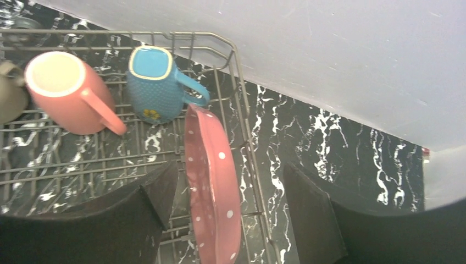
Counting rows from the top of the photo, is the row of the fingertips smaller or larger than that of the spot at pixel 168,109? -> larger
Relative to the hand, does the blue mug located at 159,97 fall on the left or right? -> left
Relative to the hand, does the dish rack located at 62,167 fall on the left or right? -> left
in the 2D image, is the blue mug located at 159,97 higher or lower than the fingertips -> higher
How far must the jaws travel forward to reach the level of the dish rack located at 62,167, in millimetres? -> 101 millimetres
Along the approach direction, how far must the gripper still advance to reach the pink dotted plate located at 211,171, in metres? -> 0.019 metres
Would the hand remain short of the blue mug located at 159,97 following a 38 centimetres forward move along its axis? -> no
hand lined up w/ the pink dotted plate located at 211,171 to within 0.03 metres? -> no
